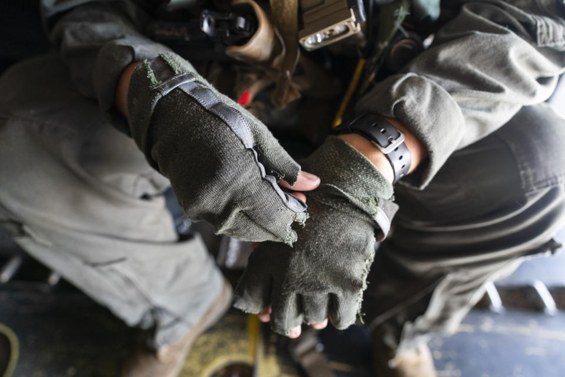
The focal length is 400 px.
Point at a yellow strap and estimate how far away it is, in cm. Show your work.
Location: (349, 92)
Edges: (334, 126), (364, 59)
Size in the image = sqrt((364 - 334)**2 + (126 - 59)**2) = 73 px
Real size ~ 8.5 cm
Depth = focal length * real size / size in the image = 400 * 8.5 / 73 = 46.6 cm
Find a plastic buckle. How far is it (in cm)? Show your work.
Location: (226, 26)
Edges: (200, 22), (254, 31)
Size in the image = sqrt((254 - 200)**2 + (31 - 22)**2) = 55 px
Real size ~ 5.5 cm
Depth = focal length * real size / size in the image = 400 * 5.5 / 55 = 40.0 cm
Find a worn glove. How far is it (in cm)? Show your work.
Location: (324, 245)
Edges: (275, 330), (370, 162)
Size in the image = sqrt((370 - 275)**2 + (330 - 162)**2) = 193 px
Real size ~ 17.0 cm
Depth = focal length * real size / size in the image = 400 * 17.0 / 193 = 35.2 cm
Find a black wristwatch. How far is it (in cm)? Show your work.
Location: (381, 139)
Edges: (355, 118), (409, 164)
Size in the image = sqrt((409 - 355)**2 + (164 - 118)**2) = 71 px
Real size ~ 6.4 cm
Depth = focal length * real size / size in the image = 400 * 6.4 / 71 = 36.1 cm
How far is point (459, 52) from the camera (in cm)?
38.0
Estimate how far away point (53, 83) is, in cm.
48.0
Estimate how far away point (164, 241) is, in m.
0.58
